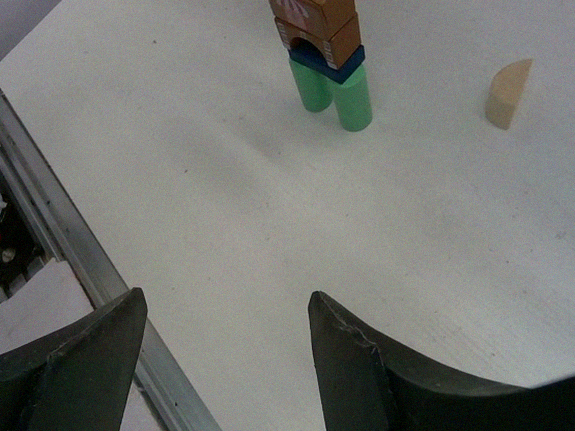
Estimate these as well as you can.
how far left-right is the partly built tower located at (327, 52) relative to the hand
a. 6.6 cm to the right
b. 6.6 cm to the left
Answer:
a
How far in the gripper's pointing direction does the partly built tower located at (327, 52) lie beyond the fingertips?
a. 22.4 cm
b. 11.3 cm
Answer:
a
